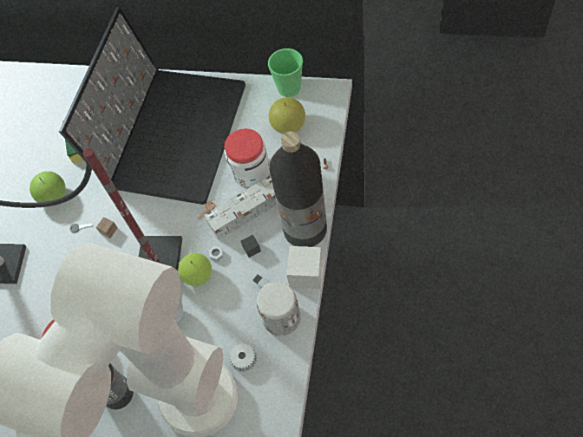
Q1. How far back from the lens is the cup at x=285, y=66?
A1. The camera is 1.56 metres from the cup at x=285, y=66.

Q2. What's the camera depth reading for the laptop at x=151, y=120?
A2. I'd estimate 1.56 metres.

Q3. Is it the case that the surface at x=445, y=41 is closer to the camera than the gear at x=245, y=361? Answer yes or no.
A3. no

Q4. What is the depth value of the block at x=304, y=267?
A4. I'd say 1.30 metres.

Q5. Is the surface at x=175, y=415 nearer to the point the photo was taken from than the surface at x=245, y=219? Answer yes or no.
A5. yes

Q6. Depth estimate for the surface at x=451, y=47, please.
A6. It's about 2.66 metres away.

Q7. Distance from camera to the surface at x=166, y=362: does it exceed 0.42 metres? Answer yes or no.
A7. yes

